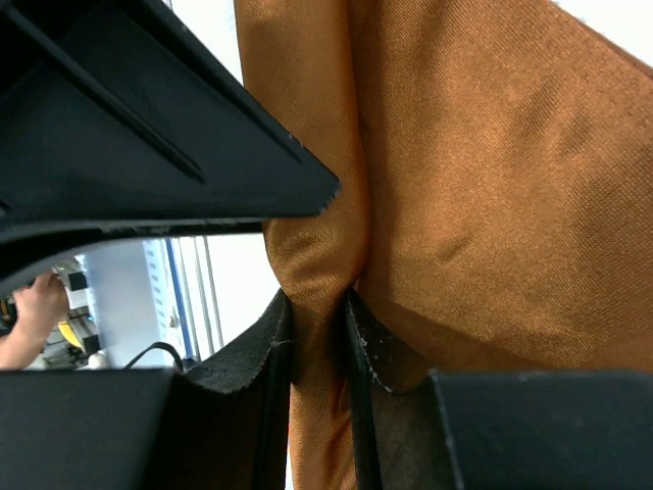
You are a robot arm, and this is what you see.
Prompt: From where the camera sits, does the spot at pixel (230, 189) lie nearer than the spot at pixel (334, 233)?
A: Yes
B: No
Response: A

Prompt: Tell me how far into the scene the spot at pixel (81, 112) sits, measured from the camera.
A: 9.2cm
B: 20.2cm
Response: A

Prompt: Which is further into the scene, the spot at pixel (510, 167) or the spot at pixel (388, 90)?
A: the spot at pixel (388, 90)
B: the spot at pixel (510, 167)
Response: A

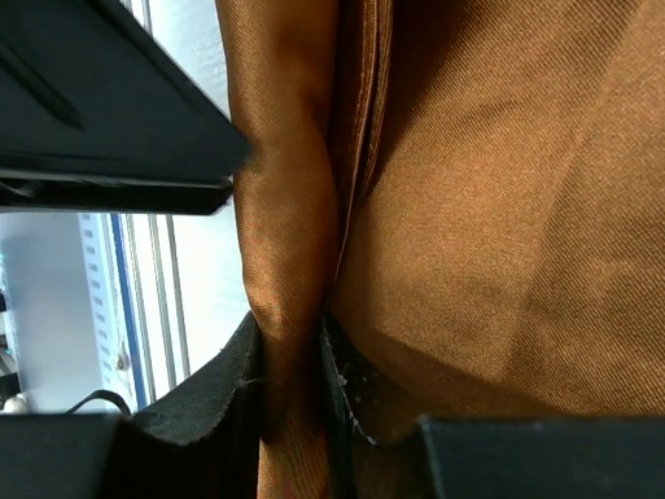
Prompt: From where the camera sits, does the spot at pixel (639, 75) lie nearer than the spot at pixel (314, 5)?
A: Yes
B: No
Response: A

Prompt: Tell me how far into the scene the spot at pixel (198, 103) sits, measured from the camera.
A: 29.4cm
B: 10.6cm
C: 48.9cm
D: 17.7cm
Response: B

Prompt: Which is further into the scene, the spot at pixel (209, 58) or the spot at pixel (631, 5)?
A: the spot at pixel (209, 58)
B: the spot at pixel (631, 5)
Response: A

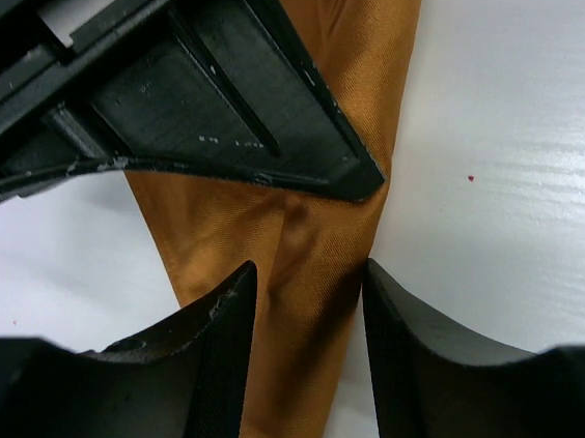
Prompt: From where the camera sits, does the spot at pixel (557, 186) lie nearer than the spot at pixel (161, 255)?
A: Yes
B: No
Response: A

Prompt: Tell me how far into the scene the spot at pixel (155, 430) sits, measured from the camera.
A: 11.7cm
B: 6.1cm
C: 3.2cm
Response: B

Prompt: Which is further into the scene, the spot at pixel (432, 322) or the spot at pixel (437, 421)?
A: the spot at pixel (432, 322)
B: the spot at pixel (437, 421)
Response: A

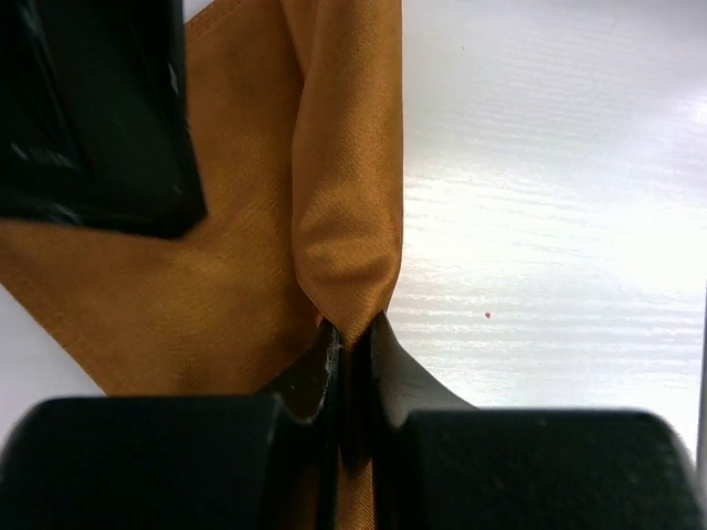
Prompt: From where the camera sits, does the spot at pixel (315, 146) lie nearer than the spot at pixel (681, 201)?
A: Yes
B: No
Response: A

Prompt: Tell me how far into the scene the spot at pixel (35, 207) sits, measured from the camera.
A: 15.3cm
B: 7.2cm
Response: B

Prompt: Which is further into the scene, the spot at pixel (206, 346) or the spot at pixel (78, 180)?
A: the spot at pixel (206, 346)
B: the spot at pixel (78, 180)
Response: A

